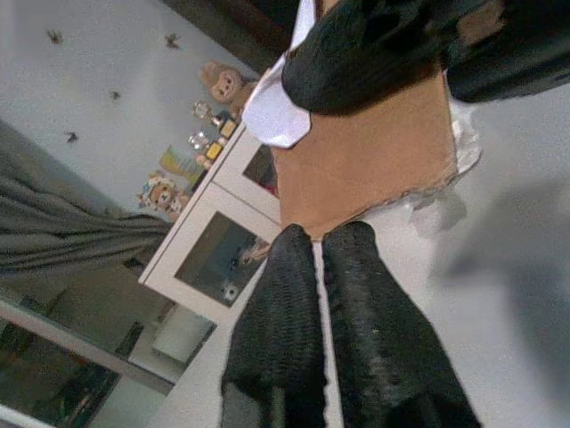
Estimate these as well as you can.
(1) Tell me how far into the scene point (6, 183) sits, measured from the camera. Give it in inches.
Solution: 46.1 in from the camera.
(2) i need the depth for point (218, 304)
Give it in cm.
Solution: Roughly 107.8 cm from the viewpoint.
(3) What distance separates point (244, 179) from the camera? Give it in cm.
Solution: Approximately 102.5 cm.
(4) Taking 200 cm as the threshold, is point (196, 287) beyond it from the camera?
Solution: No.
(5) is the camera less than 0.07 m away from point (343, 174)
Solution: No.
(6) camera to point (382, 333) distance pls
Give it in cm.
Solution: The camera is 6.0 cm from point (382, 333).
